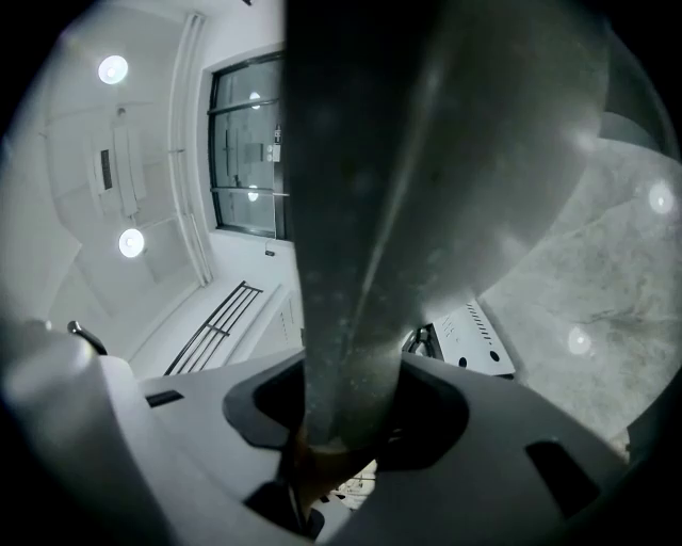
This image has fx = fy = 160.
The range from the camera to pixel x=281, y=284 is 137.2 in.
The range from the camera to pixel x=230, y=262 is 133.3 in.
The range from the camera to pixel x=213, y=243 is 124.9 in.
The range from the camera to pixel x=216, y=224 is 127.5 in.
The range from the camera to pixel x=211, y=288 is 130.6 in.
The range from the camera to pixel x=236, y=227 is 132.3 in.
